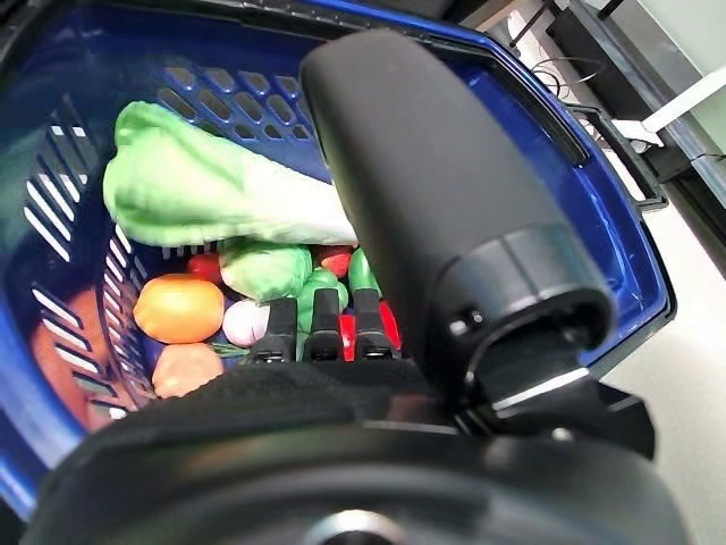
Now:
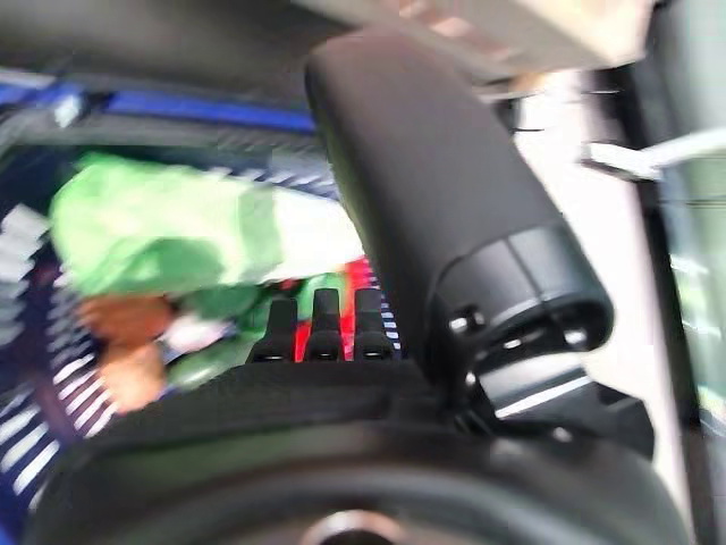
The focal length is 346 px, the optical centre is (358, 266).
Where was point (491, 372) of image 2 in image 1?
moved
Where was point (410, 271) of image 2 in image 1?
on the gripper
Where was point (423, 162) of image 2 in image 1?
moved
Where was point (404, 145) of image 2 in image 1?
moved
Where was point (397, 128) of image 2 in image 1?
moved
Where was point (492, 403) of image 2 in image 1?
on the gripper
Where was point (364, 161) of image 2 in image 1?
on the gripper
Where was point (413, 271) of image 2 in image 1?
on the gripper
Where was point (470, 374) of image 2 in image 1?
on the gripper
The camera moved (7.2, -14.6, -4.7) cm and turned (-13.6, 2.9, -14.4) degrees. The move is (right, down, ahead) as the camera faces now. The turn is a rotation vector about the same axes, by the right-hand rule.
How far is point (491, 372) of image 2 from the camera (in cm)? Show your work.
Match in image 1: it moved, so can't triangulate
Depth by eye ≈ 5.2 cm
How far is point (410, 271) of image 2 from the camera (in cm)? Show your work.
Match in image 1: it moves with the camera, so can't triangulate
Depth by eye ≈ 5.7 cm
